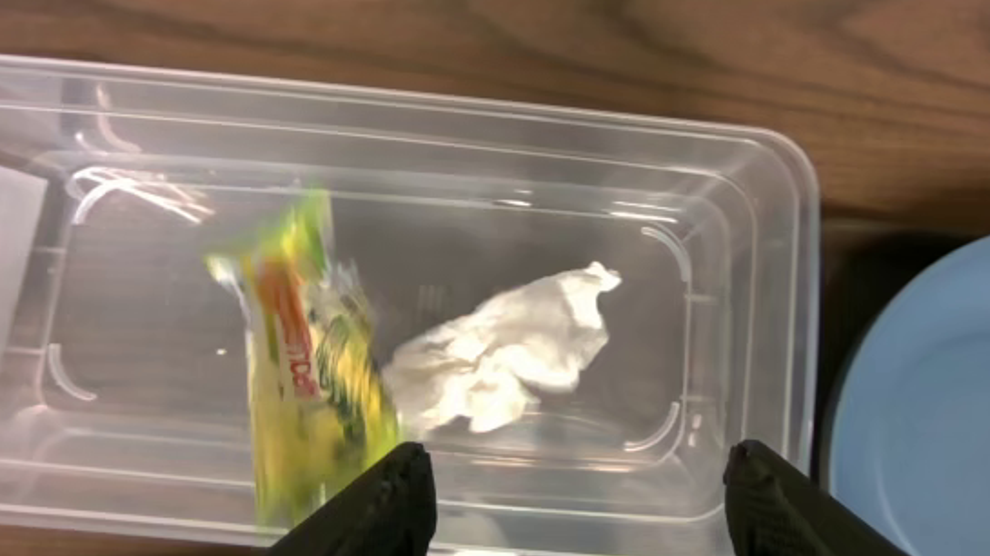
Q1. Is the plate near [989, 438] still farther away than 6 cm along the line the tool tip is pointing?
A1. yes

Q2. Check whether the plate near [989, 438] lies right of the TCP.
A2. yes

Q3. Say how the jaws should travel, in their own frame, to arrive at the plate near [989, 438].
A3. 19.3 cm right; 11.9 cm down; 13.7 cm forward

